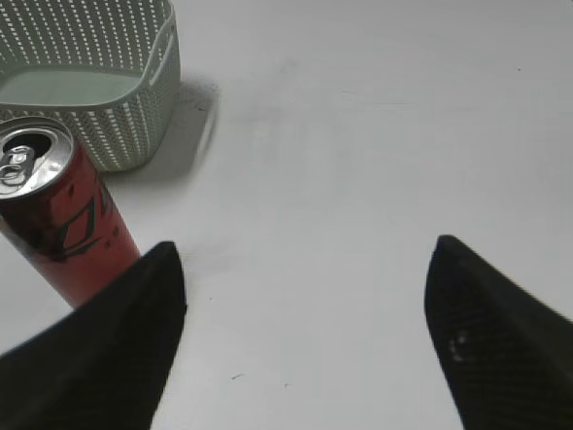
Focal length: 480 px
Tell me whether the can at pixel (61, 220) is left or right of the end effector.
left
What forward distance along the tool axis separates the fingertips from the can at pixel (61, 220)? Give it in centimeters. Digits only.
11.1
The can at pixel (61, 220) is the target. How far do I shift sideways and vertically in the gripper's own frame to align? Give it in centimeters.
left by 12.0, then down by 4.3
